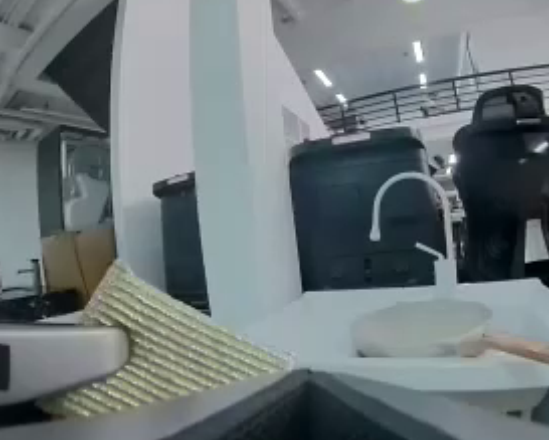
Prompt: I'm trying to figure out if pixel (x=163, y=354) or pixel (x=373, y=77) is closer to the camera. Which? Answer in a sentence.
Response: Pixel (x=163, y=354) is in front.

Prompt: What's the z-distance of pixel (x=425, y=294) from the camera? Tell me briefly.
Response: Approximately 29.9 in.

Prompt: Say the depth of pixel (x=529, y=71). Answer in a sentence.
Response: The camera is 154.3 in from pixel (x=529, y=71).

